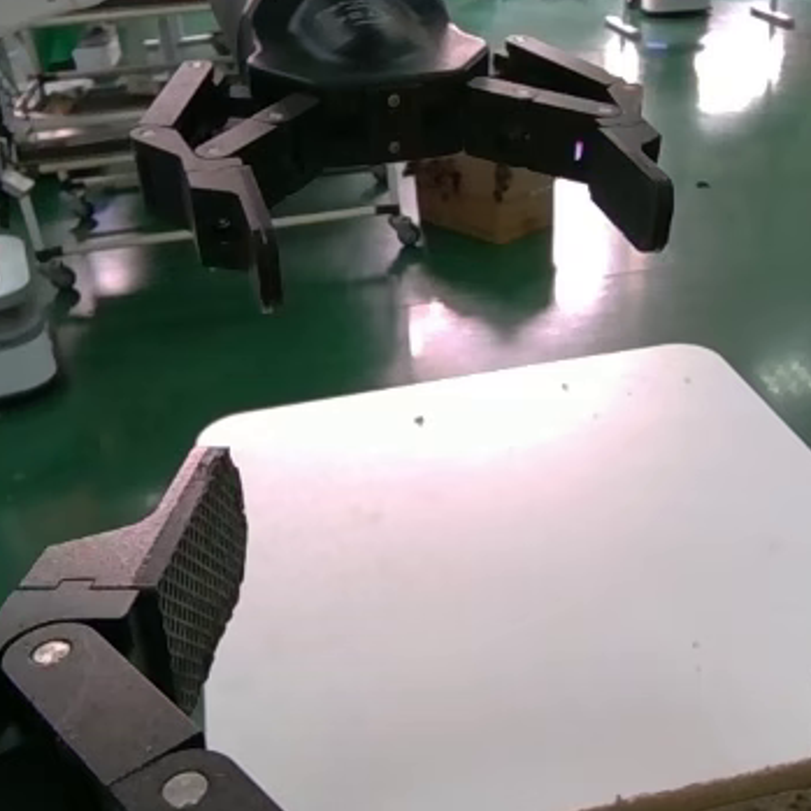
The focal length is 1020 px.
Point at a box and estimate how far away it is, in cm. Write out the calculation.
Position in the image: (486, 201)
Edge pixels: (417, 185), (550, 216)
Span in the image = sqrt((550 - 417)**2 + (216 - 185)**2) = 137 px
Actual span ~ 41.4 cm
Depth = focal length * actual span / span in the image = 1020 * 41.4 / 137 = 308.2 cm
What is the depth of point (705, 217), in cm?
295.9
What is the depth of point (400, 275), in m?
2.718
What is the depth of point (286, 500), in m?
0.872
